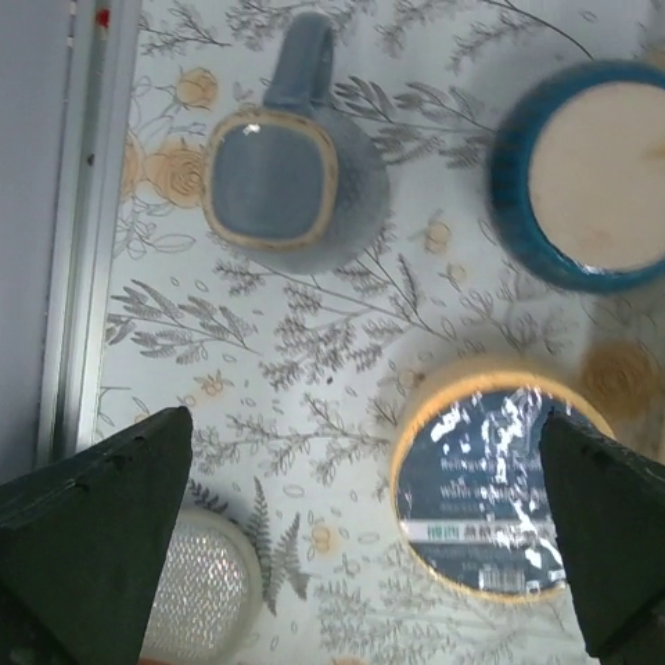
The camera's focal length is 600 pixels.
- If someone said the blue mug @ (617,173) is to the right of the grey mug @ (294,179) in this photo, would they be wrong?
= no
- With x counting up from the image's left edge, would assigning the grey mug @ (294,179)'s x to the blue mug @ (617,173) by mistake give an x that is too small or too large?
= too small
